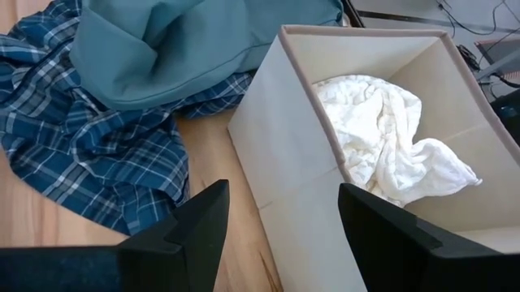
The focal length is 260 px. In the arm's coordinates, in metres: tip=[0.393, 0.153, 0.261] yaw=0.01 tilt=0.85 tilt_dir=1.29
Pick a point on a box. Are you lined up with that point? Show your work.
Box: pixel (309, 174)
Going straight down, the gripper lands at: (203, 246)
Gap right in the image ≈ 0.075 m
Gap up in the image ≈ 0.054 m
Image right, in the arm's axes = (cos(yaw), sin(yaw)) = (cos(0.01), sin(0.01)) = (1.000, 0.010)
Image up, in the arm's axes = (-sin(yaw), cos(yaw)) = (-0.010, 1.000)
Move = gap right * image right + gap up * image up = 0.075 * (1.000, 0.010) + 0.054 * (-0.010, 1.000) = (0.074, 0.055) m
Target = tip + move = (0.393, 0.153) + (0.074, 0.055) = (0.467, 0.208) m
Length of the move = sqrt(0.074^2 + 0.055^2) = 0.092 m
Lined up (within 0.02 m)? 0.092 >= 0.02, so no
